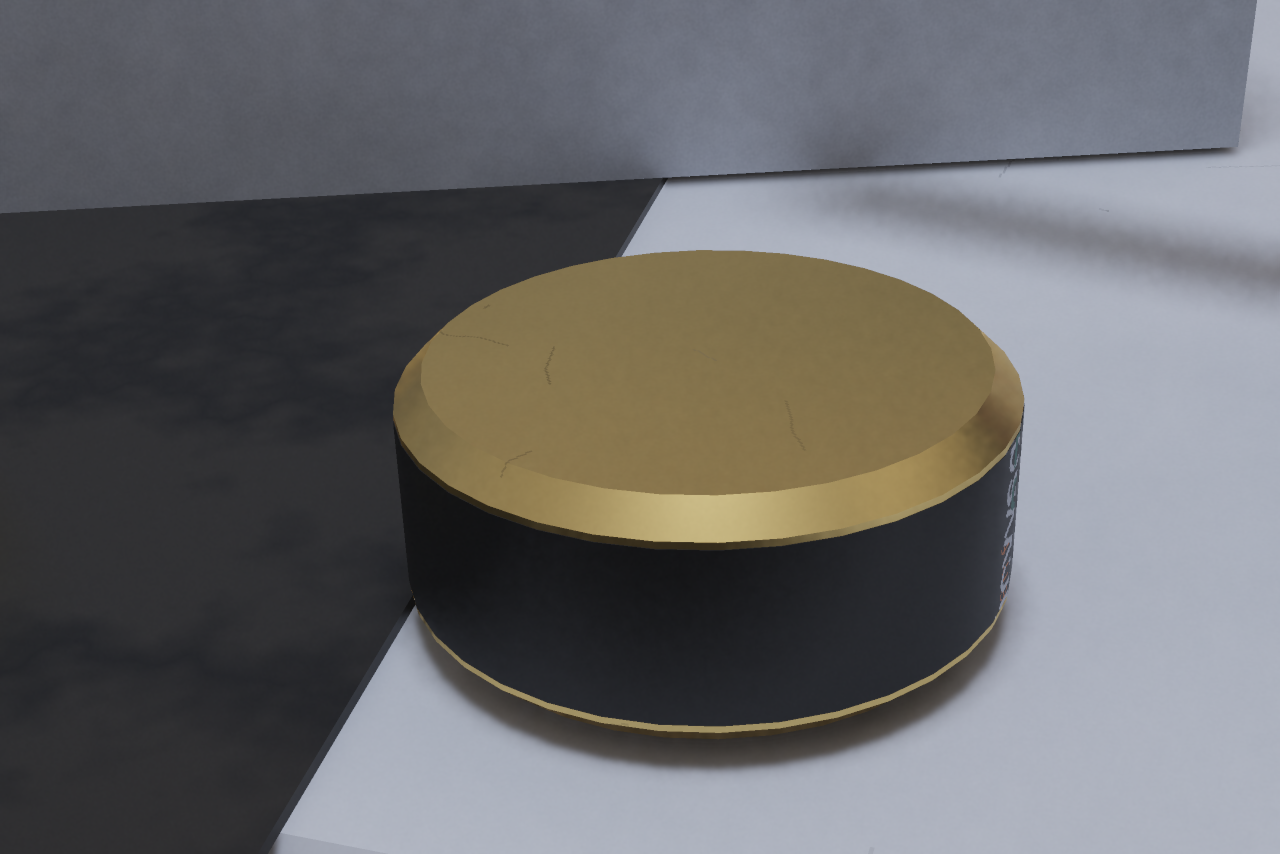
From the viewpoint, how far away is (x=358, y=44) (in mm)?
392

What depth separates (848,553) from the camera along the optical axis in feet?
0.692

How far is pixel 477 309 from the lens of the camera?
0.259 m

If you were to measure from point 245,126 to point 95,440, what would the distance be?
0.389 feet

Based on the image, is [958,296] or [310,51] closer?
[958,296]

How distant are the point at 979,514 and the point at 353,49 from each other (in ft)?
0.722

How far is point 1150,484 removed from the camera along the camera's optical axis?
0.930 ft

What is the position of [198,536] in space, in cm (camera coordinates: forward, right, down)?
(27.3, -6.7, 1.7)

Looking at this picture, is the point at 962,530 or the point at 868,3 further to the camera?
the point at 868,3

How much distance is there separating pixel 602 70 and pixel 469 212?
0.044 metres

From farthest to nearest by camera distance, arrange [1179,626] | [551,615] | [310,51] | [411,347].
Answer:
[310,51] → [411,347] → [1179,626] → [551,615]

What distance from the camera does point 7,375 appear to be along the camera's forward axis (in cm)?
32.6

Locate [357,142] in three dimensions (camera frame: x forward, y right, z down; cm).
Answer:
(40.2, -6.3, -6.4)

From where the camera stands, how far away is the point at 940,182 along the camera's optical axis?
410mm

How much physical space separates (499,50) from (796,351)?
0.177m

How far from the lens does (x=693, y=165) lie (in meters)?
0.411

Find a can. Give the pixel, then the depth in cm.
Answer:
(709, 490), 21.0 cm

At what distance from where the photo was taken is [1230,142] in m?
0.420
